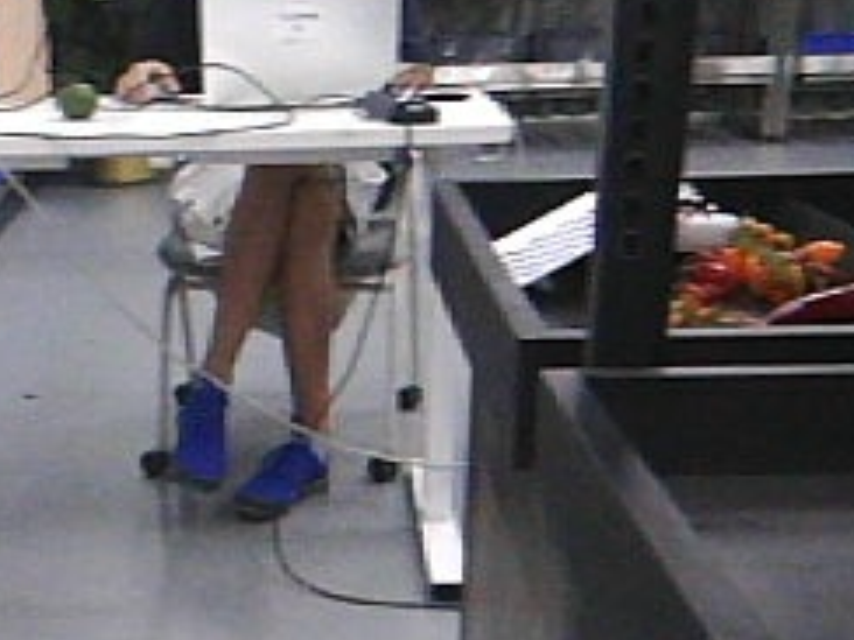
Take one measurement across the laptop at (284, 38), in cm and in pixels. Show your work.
Physical size ≈ 32.6 cm
Endpoints: (201, 38), (400, 38)
Size in pixels = 400 - 201 = 199 px
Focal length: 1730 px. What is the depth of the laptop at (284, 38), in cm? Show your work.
Distance from the camera = focal length · physical size / size in pixels = 1730 · 32.6 / 199 = 283.4 cm
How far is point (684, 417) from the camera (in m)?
1.169
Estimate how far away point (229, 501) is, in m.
3.289
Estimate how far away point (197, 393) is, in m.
3.189
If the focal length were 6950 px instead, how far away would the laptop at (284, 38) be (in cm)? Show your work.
Distance from the camera = focal length · physical size / size in pixels = 6950 · 32.6 / 199 = 1138.5 cm
